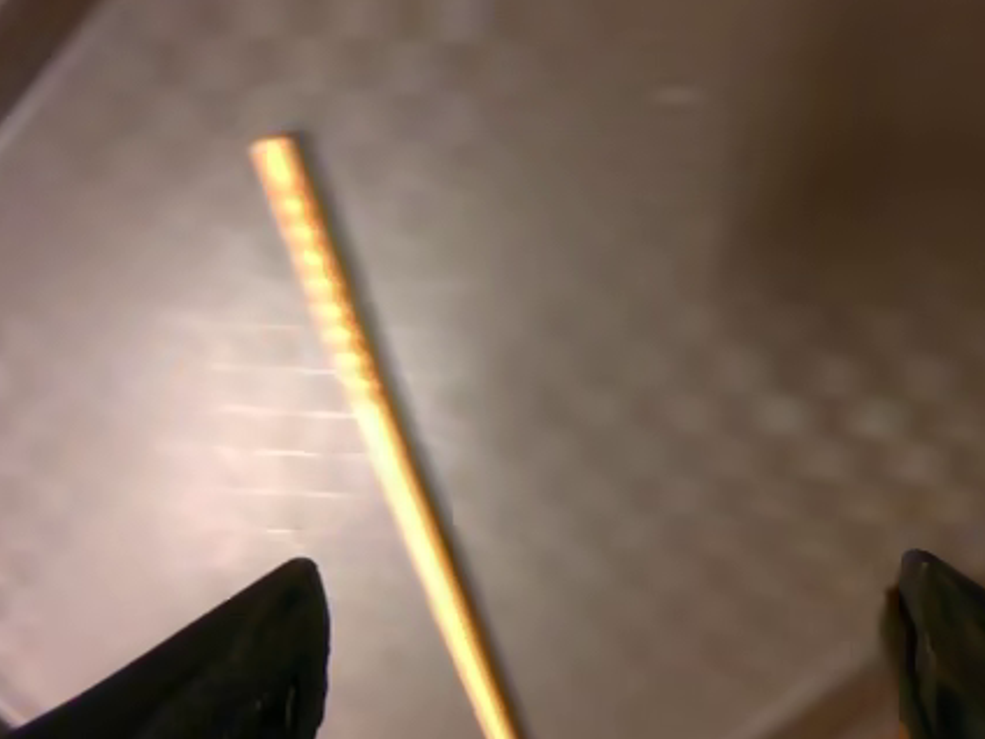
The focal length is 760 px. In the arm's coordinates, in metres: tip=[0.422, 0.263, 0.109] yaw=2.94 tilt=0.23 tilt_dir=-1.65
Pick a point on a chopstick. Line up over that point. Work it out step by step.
Chopstick: at (382, 433)
Where the gripper would land: (608, 387)
Offset right in the picture: about -0.063 m
Offset up in the picture: about -0.014 m
Picture right, in the arm's axes = (cos(yaw), sin(yaw)) = (cos(2.94), sin(2.94)) = (-0.980, 0.200)
Picture up, in the arm's axes = (-sin(yaw), cos(yaw)) = (-0.200, -0.980)
Move = offset right * picture right + offset up * picture up = -0.063 * (-0.980, 0.200) + (-0.014) * (-0.200, -0.980) = (0.065, 0.001) m
Target = tip + move = (0.422, 0.263) + (0.065, 0.001) = (0.487, 0.264) m
Distance to move = sqrt(0.065^2 + 0.001^2) = 0.065 m
Lined up before moving (within 0.02 m)? 0.065 >= 0.02, so no
